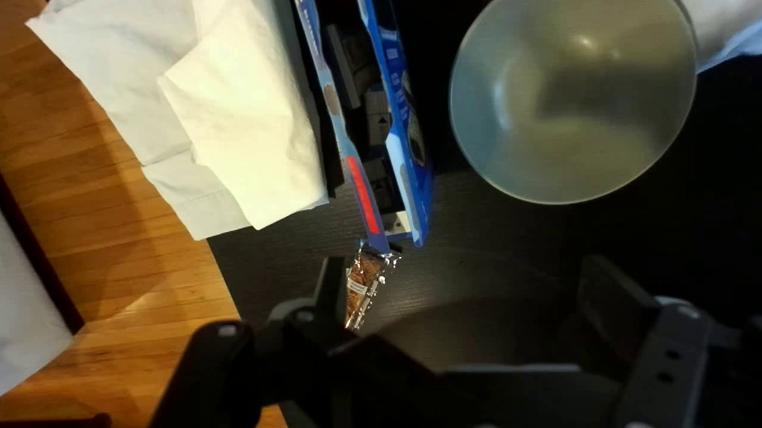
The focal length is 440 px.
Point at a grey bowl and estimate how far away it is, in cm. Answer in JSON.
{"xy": [572, 84], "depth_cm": 35.1}
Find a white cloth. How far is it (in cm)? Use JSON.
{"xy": [241, 112], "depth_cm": 37.7}
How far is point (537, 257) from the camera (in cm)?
42.3
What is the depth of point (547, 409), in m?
0.080
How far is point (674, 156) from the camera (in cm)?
36.1
